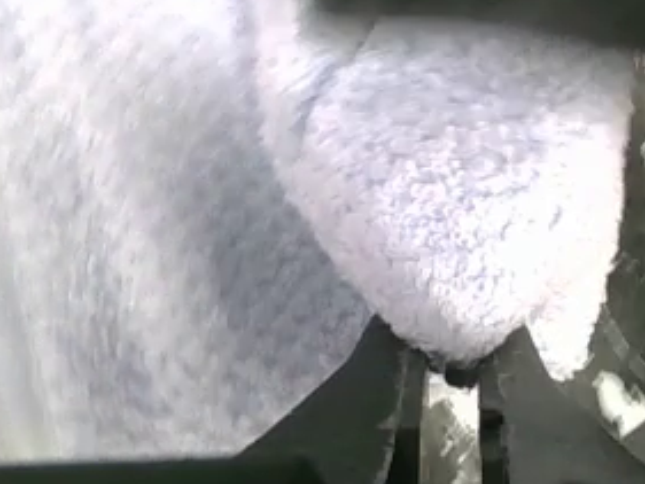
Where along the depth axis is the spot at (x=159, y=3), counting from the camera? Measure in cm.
Roughly 14.1 cm.
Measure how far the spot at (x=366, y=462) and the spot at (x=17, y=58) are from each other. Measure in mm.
Best guess: 96 mm.
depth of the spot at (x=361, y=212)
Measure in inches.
About 4.6 in.
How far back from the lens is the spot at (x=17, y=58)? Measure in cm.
About 14.8 cm.
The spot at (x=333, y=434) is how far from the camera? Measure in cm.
Around 9.0 cm.
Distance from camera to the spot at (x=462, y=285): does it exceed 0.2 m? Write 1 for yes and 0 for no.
0
